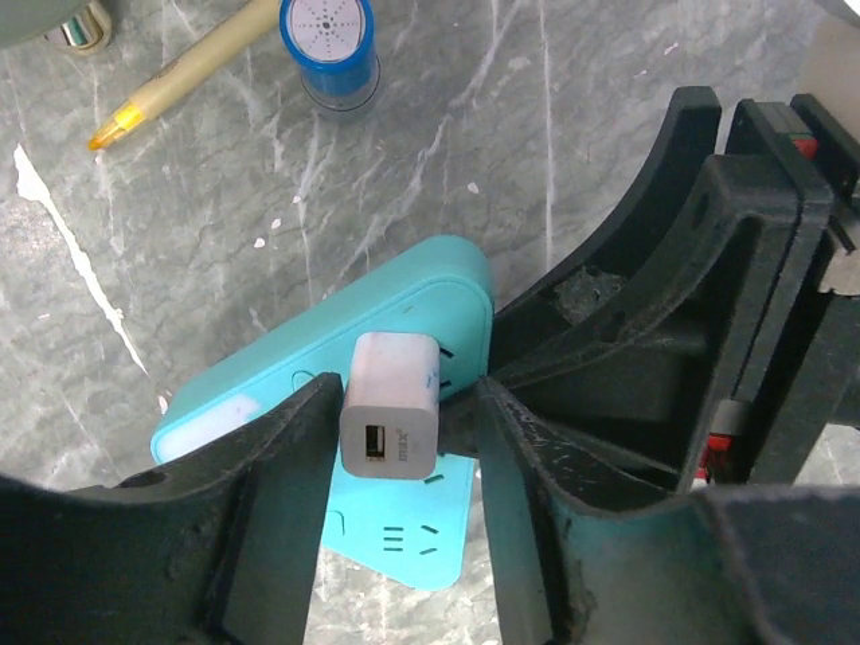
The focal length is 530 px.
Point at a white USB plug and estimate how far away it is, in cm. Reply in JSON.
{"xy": [390, 403], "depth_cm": 13.1}
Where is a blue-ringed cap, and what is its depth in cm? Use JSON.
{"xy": [328, 47], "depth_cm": 15.1}
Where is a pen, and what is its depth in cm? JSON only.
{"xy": [182, 70], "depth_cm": 19.9}
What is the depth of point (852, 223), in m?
0.091
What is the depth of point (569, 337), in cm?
13.8
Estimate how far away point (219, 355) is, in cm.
22.7
